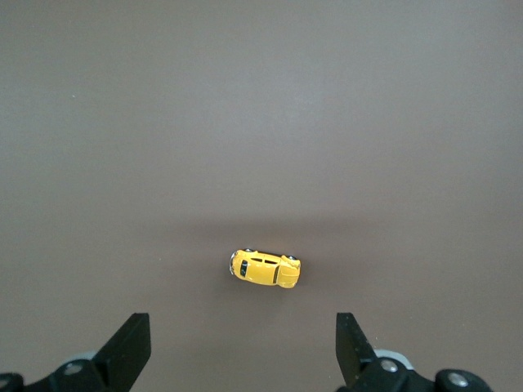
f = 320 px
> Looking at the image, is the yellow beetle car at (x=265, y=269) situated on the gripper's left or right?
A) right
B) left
A
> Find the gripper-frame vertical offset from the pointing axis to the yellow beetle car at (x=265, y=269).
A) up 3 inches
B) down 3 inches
B
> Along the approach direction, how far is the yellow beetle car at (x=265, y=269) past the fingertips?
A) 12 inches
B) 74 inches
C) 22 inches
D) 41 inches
A
